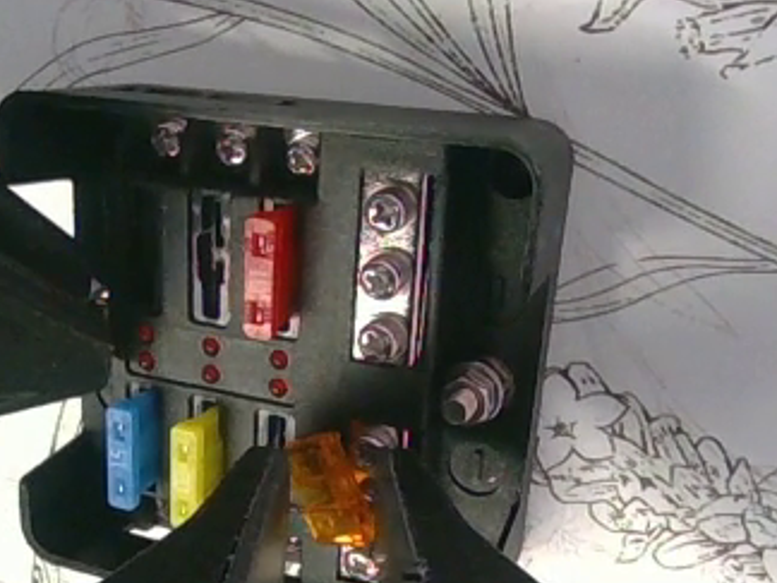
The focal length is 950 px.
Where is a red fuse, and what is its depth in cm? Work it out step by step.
Position in the image: (269, 229)
Opposite edges: (269, 339), (273, 210)
Apparent span = √((273 - 269)² + (339 - 210)²) = 129 px
Actual span ≈ 2.0 cm
Depth = focal length × actual span / apparent span = 950 × 2.0 / 129 = 14.7 cm
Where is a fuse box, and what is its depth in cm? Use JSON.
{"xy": [322, 284], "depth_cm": 14.5}
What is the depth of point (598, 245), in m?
0.155
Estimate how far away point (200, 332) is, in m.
0.158
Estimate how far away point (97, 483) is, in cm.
18.2
